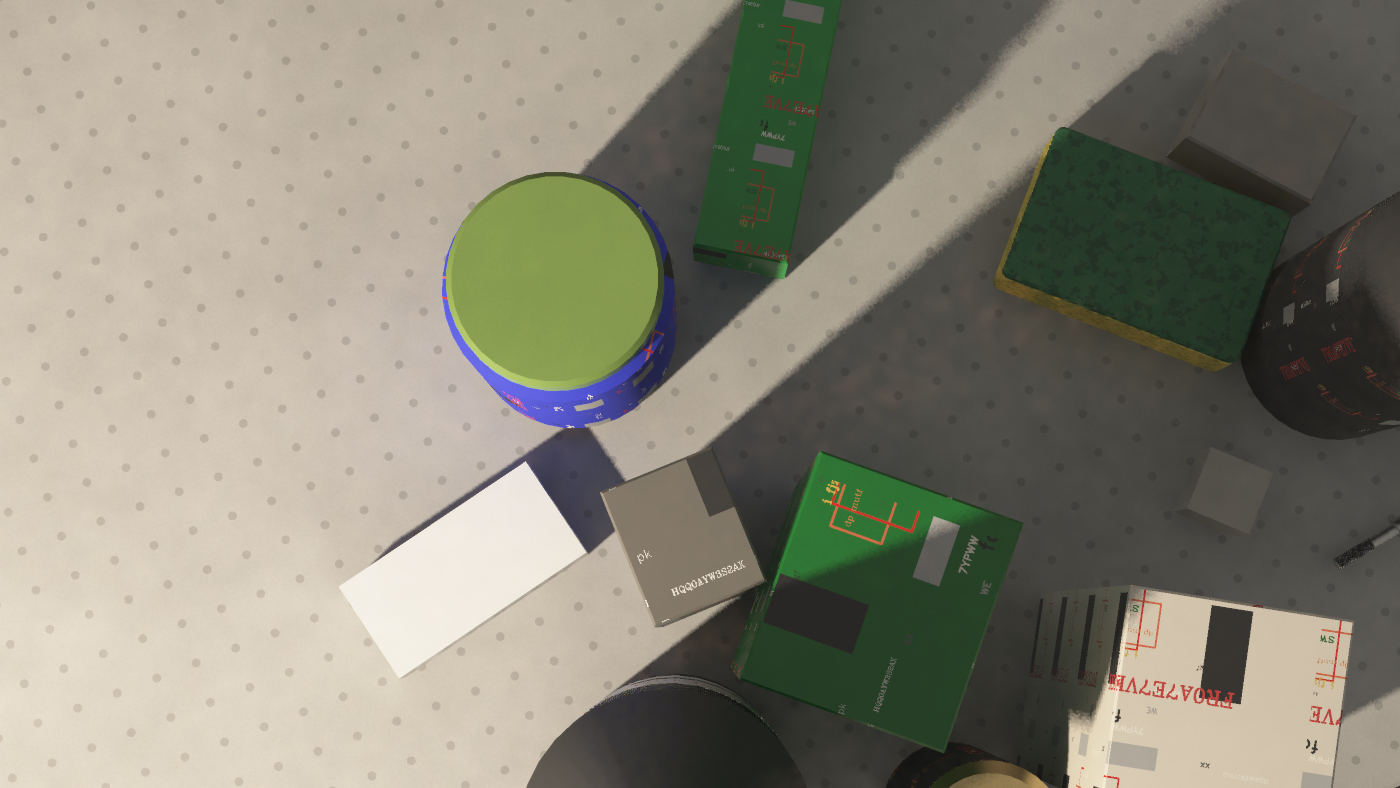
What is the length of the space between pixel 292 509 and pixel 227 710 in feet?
0.269

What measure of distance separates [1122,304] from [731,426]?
15.9 cm

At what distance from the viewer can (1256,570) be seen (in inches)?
37.08

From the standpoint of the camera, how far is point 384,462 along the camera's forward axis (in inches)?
37.22

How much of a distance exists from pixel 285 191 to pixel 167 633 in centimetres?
18.0

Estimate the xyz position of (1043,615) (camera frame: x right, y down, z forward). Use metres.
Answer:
(0.132, 0.085, 0.924)

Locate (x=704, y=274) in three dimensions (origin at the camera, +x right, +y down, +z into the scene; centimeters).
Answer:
(0.2, -4.7, 95.3)

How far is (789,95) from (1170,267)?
159mm

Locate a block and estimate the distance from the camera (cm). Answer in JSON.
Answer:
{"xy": [463, 570], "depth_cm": 91.9}

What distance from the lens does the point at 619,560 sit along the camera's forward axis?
942 millimetres

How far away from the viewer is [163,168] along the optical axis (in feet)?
3.138

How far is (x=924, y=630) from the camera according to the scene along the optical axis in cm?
73.5

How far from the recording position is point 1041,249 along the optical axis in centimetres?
91.7

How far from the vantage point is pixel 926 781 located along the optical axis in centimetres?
82.3

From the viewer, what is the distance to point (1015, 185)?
95.6cm
